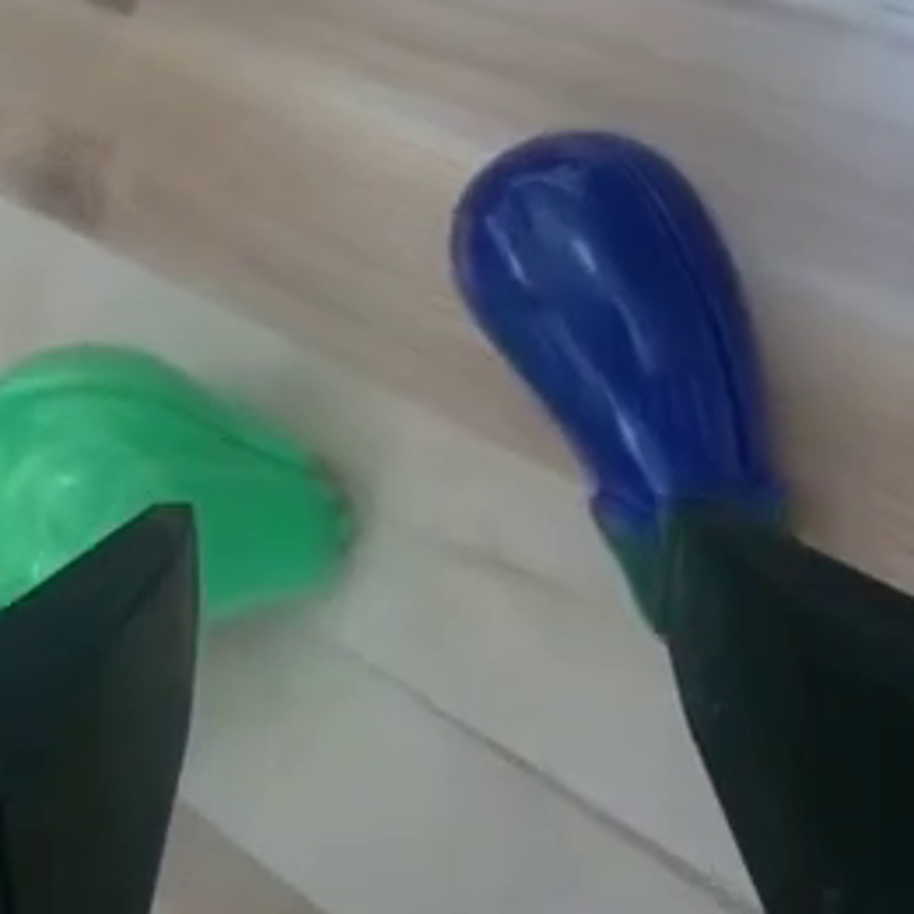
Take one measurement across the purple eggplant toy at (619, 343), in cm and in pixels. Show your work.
True size ~ 3.0 cm
Edges: (531, 388), (738, 284)
Size in the image = sqrt((738 - 531)**2 + (388 - 284)**2) = 232 px
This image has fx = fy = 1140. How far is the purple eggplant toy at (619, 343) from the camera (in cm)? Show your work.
Depth = focal length * true size / size in the image = 1140 * 3.0 / 232 = 14.7 cm
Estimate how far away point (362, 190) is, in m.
0.198
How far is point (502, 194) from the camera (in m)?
0.158
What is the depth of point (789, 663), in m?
0.080
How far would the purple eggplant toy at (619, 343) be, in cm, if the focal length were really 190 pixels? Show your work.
Depth = focal length * true size / size in the image = 190 * 3.0 / 232 = 2.5 cm
